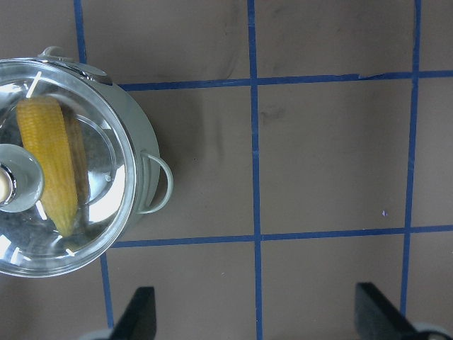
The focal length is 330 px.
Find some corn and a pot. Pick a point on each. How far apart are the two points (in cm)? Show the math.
Corn: at (39, 116), depth ≈ 38.5 cm
Pot: at (81, 162), depth ≈ 42.2 cm
Difference across the image ≈ 6.3 cm
Depth difference = 42.2 - 38.5 = 3.7 cm
Total distance = sqrt(difference across the image^2 + depth difference^2) = sqrt(6.3^2 + 3.7^2) = 7.3 cm
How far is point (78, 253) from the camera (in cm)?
38.5
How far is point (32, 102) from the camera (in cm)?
38.3
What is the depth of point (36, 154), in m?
0.391
